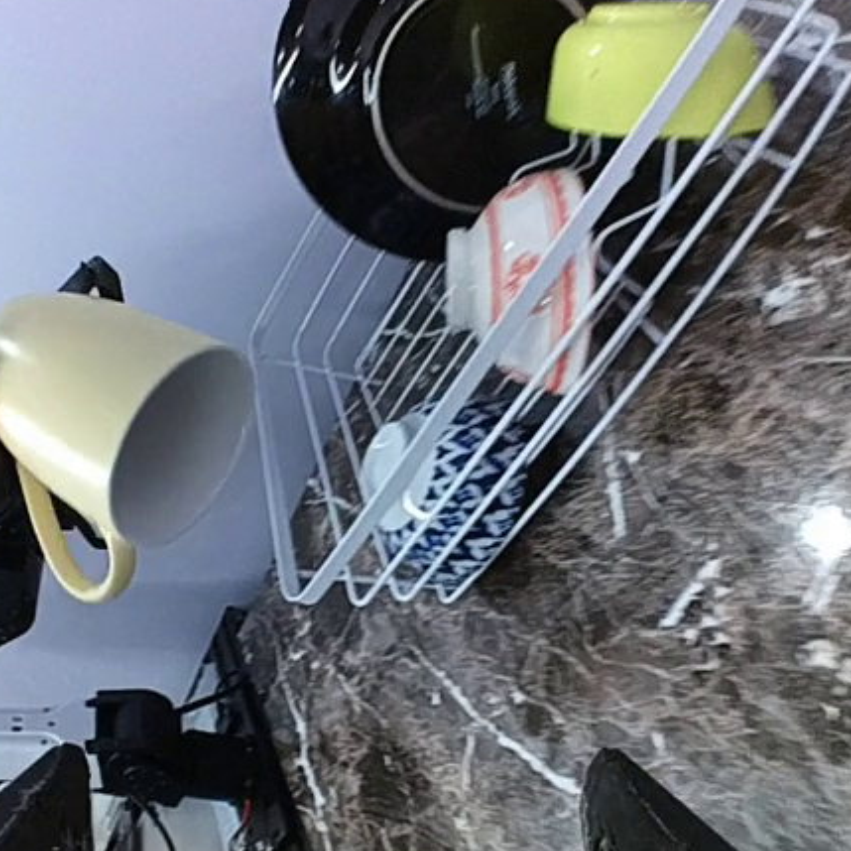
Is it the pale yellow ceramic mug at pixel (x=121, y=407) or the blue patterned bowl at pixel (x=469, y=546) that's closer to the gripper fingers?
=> The pale yellow ceramic mug
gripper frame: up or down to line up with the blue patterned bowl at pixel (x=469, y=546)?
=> Down
